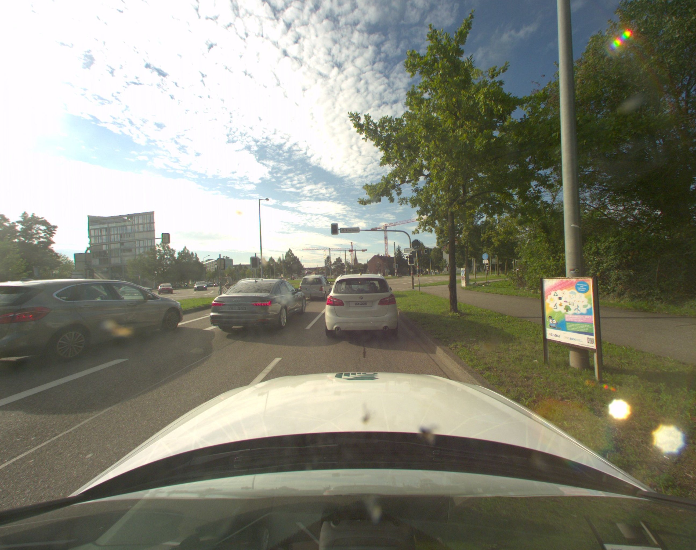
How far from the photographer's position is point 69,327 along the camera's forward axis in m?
5.01

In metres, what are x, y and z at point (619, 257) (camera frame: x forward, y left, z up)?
(8.00, -8.19, 0.49)

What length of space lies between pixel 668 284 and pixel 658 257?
2.44 feet

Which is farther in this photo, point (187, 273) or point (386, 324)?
point (187, 273)

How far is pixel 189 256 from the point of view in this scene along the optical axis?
7712 centimetres

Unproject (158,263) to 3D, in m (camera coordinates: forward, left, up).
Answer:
(69.84, 52.22, 2.76)

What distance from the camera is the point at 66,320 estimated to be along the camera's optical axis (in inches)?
192

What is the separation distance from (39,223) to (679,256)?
79.9m

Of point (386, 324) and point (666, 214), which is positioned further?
point (666, 214)

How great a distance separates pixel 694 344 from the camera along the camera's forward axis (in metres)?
4.17

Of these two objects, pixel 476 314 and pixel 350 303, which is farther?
pixel 476 314

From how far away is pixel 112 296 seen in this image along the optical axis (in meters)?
5.92

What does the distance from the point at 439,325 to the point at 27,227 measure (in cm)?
7351

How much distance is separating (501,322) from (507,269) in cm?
1200

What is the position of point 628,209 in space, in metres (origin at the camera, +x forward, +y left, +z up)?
(8.52, -9.01, 2.08)

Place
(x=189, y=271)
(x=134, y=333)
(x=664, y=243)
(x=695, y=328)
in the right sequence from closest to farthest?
(x=695, y=328)
(x=134, y=333)
(x=664, y=243)
(x=189, y=271)

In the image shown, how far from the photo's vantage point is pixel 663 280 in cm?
690

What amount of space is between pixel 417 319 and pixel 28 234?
251ft

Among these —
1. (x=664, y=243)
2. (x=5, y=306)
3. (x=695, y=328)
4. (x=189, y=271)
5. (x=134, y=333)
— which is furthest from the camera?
(x=189, y=271)

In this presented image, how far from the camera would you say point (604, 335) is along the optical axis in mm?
5009

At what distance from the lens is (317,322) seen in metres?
8.66

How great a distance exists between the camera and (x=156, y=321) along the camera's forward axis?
23.3 feet

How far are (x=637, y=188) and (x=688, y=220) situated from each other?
1387 mm
